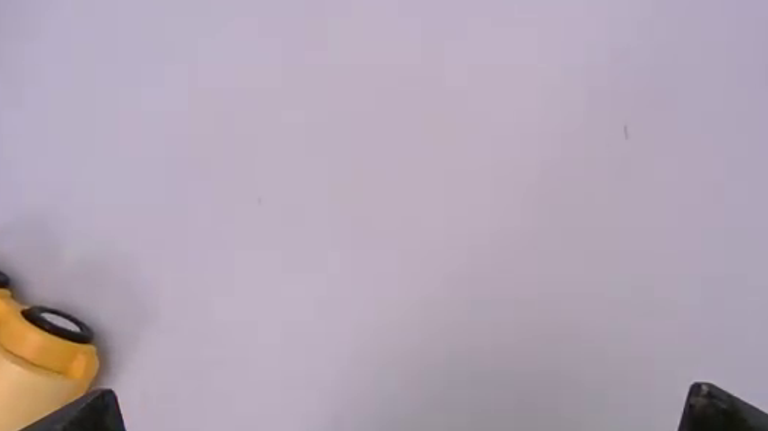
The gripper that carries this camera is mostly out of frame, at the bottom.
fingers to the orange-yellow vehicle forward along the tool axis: 3.6 inches
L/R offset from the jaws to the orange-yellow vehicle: 5.6 inches to the left
